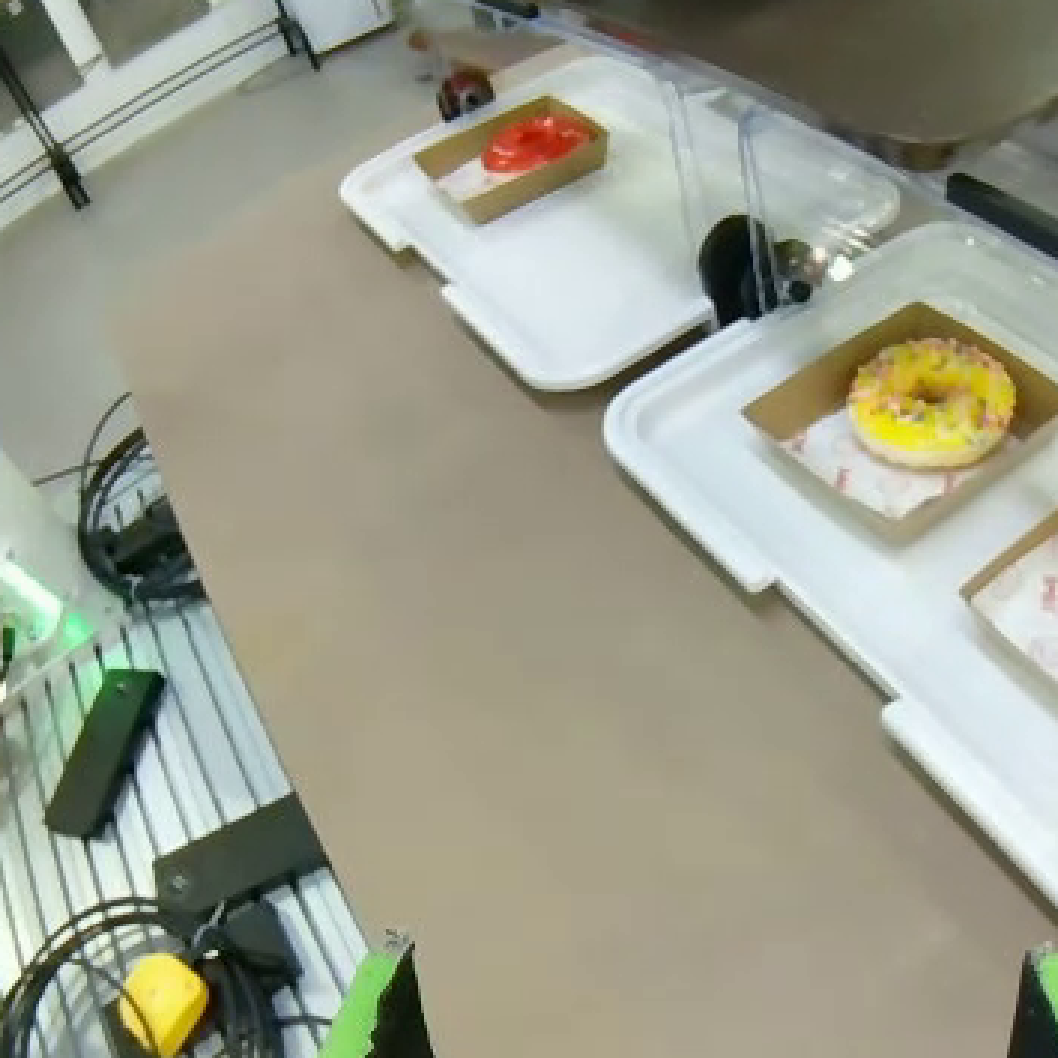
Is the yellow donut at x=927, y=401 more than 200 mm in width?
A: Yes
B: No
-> B: No
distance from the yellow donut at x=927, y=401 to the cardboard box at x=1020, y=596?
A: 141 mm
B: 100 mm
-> A: 141 mm
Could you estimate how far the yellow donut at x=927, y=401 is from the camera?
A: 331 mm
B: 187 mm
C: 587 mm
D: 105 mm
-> C: 587 mm
